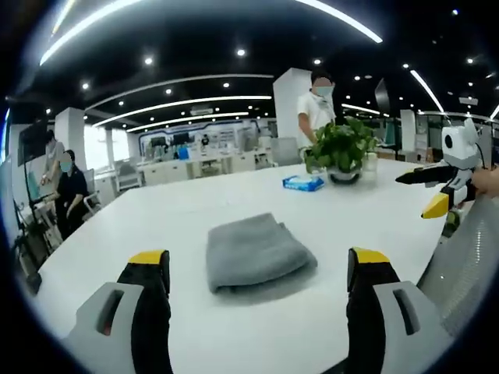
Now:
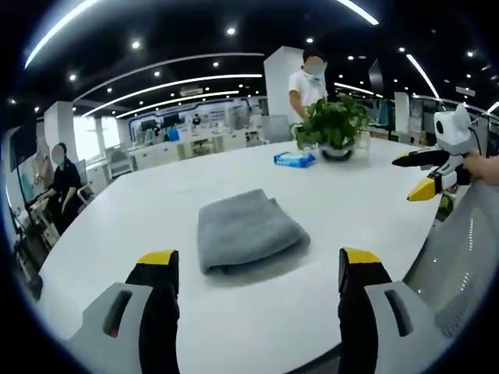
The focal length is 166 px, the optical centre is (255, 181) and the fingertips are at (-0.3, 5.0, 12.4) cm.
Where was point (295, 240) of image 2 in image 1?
[302, 264]
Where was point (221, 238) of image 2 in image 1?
[230, 260]
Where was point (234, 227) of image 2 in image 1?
[242, 249]
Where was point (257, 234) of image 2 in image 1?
[265, 256]
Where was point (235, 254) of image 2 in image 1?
[243, 275]
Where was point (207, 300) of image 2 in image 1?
[215, 317]
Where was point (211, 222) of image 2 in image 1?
[220, 243]
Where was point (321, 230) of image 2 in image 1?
[328, 253]
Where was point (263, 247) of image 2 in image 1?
[270, 269]
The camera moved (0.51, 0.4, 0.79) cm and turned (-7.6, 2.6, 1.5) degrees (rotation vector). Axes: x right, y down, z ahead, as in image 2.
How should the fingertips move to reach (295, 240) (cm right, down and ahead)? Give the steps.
In image 1: (302, 264)
Lens distortion: too large to triangulate
Estimated depth ≈ 23.7 cm
Right of the camera ≈ 6.0 cm
Down from the camera ≈ 9.0 cm
Offset = (right, down, depth) − fingertips = (6.0, 9.0, 23.7) − (-0.3, 5.0, 12.4) = (6.3, 4.0, 11.3) cm
If I closed now, would that point be between the fingertips? no
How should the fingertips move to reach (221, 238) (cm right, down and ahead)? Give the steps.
In image 1: (230, 260)
Lens distortion: small
Corrected for the turn = (230, 260) rotated by (7.6, -2.6, -1.5) degrees = (225, 236)
Parallax in x = 225 − 221 = 4 px, too small to triangulate
Estimated depth ≈ 25.3 cm
Right of the camera ≈ -5.5 cm
Down from the camera ≈ 9.2 cm
Offset = (right, down, depth) − fingertips = (-5.5, 9.2, 25.3) − (-0.3, 5.0, 12.4) = (-5.2, 4.2, 12.9) cm
If I closed now, would that point be between the fingertips? no
